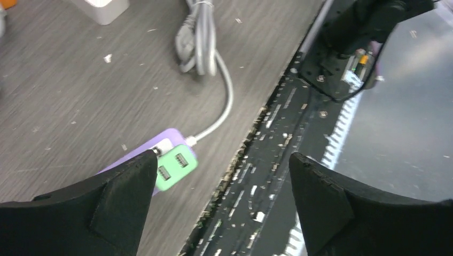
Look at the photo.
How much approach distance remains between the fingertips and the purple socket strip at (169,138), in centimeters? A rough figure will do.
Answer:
about 6 cm
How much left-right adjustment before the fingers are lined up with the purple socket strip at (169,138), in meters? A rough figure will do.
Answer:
0.06 m to the left
